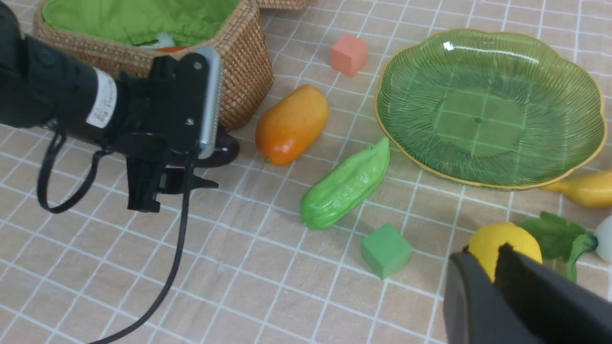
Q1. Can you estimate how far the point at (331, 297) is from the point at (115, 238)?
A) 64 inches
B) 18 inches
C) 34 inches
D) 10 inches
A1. D) 10 inches

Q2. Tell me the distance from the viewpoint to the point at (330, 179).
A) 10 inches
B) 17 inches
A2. B) 17 inches

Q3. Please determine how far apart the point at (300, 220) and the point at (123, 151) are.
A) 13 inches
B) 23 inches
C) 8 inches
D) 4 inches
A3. C) 8 inches

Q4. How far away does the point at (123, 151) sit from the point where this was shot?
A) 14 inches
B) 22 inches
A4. A) 14 inches

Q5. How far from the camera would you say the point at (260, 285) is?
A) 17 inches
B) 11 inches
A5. A) 17 inches

